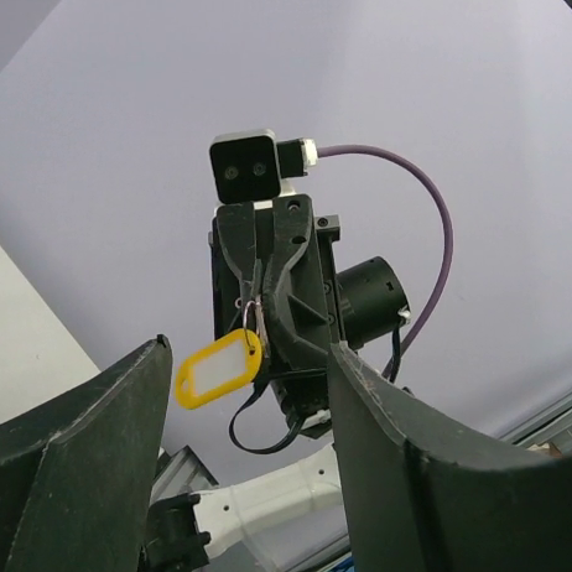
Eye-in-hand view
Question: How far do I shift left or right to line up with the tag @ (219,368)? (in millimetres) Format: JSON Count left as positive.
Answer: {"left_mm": 10}

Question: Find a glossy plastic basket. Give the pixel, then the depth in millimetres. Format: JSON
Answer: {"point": null, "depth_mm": null}

